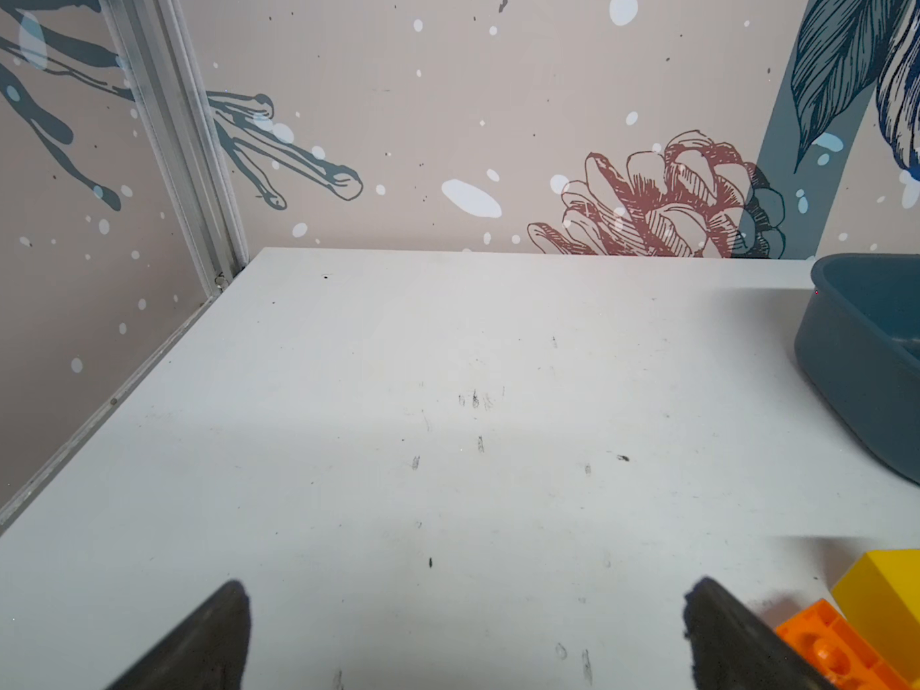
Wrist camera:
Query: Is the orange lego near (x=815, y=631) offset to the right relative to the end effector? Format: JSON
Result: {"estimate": true}
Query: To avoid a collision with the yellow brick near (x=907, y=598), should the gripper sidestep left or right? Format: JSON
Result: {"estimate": "left"}
